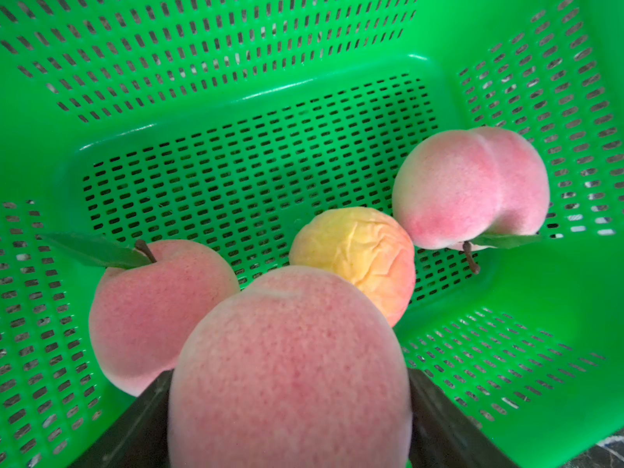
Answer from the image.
Say whether the pink peach located at (289, 365) is located less than 11 centimetres from the camera that shot this. Yes or no? Answer: yes
Estimate the camera's range to pixel (124, 150). Use a full sentence. Answer: In camera coordinates, pixel (124, 150) has a depth of 17.4 centimetres.
Find the real distance, not the image one, between the pink peach located at (289, 365) and pixel (462, 125). Use a full sentence. Answer: Taking depth into account, the pink peach located at (289, 365) and pixel (462, 125) are 23.7 centimetres apart.
Tell me the distance from the viewpoint to pixel (462, 125). Use a full sentence. Answer: Pixel (462, 125) sits 23.0 centimetres from the camera.
Along the viewing direction, how far away is pixel (55, 336)? Use a full sentence. Answer: In this image, the depth of pixel (55, 336) is roughly 13.9 centimetres.
What depth does the camera see pixel (153, 224) at? Use a full sentence. Answer: Pixel (153, 224) has a depth from the camera of 17.5 centimetres.
